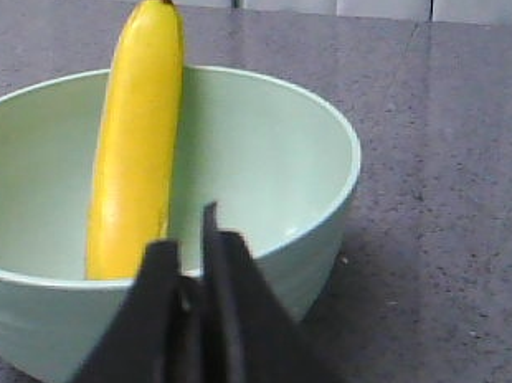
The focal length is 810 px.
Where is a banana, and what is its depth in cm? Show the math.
Pixel: (144, 88)
Edge pixels: (100, 133), (174, 141)
Apparent size = sqrt((174 - 100)^2 + (141 - 133)^2) = 74 px
True size ≈ 3.8 cm
Depth = focal length * true size / apparent size = 810 * 3.8 / 74 = 41.6 cm
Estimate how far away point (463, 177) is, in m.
0.514
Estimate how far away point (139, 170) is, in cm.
39.9
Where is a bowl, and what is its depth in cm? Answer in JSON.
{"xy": [0, 182], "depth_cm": 42.0}
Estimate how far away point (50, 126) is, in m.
0.444
